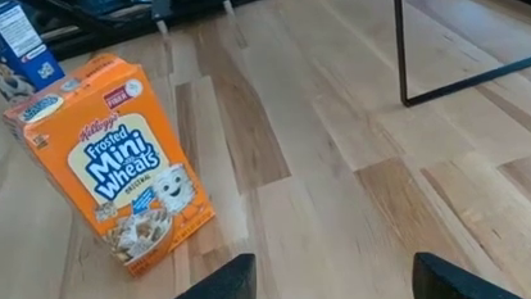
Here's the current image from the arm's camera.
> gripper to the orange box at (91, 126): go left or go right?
For the orange box at (91, 126), it's left.
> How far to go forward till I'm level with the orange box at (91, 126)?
Roughly 5.2 inches.
